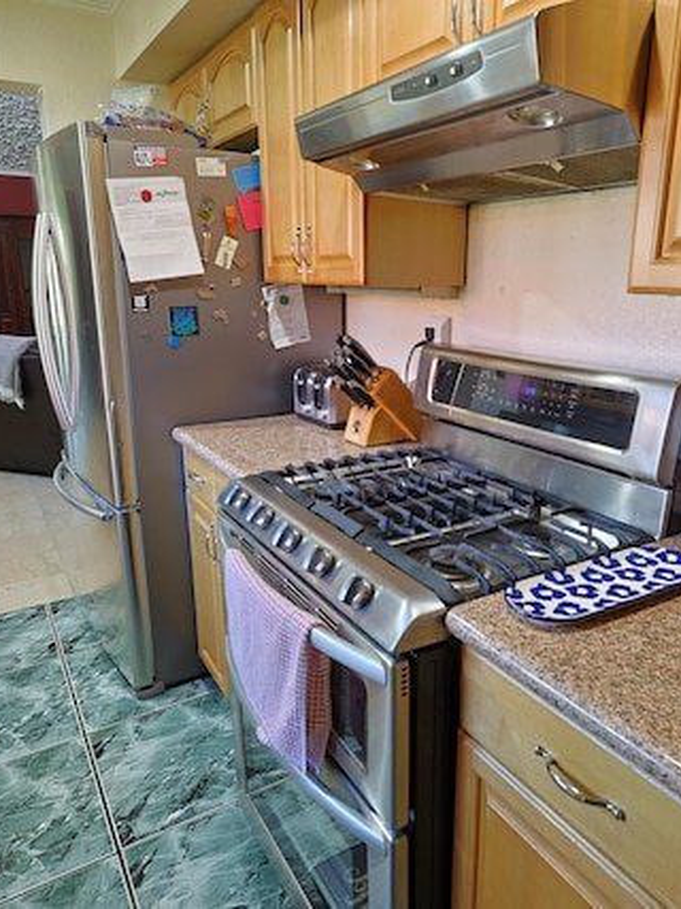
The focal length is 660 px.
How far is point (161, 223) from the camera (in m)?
1.868
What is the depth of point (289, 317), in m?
2.180
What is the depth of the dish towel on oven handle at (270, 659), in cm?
117.9
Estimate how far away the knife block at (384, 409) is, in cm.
184.8
